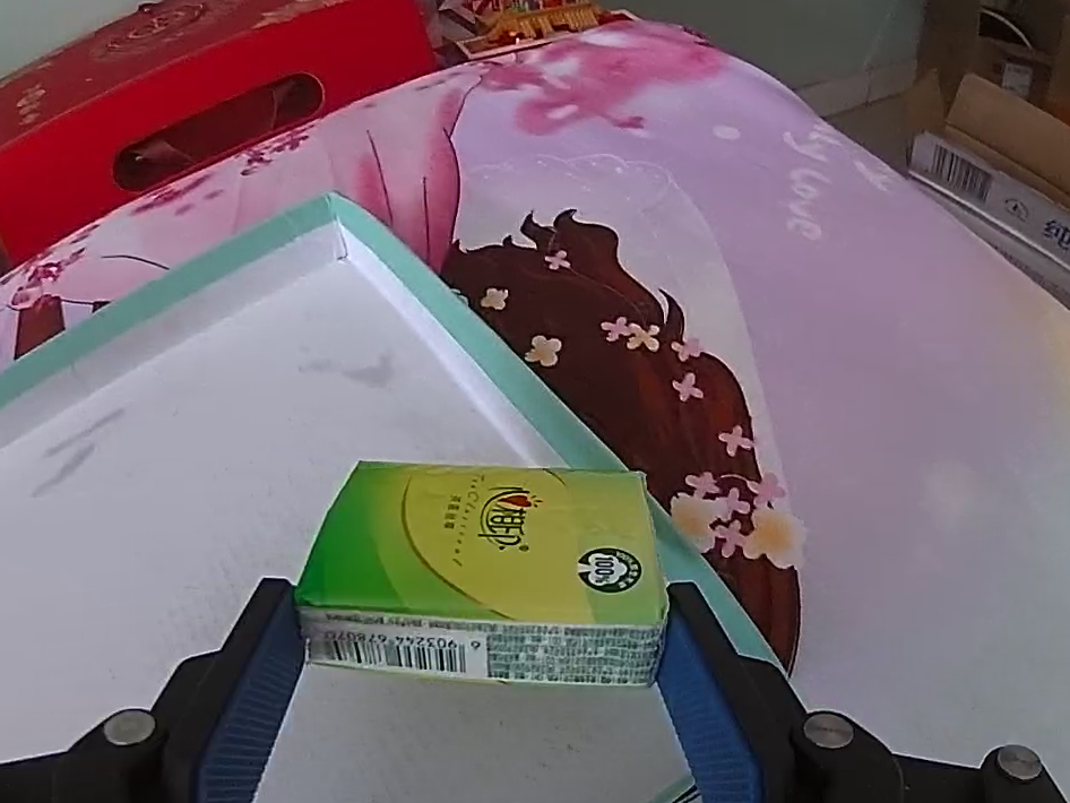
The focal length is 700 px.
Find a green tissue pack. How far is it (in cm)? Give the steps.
Pixel: (490, 561)
Edge pixels: (303, 568), (666, 580)
Size in pixels = √((666 − 303)² + (580 − 568)²) = 363 px
Real size ≈ 6.1 cm
Distance from the camera = focal length × real size / size in pixels = 700 × 6.1 / 363 = 11.8 cm
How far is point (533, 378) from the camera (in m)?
0.19
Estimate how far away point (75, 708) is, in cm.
16.9
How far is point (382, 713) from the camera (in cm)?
16.2
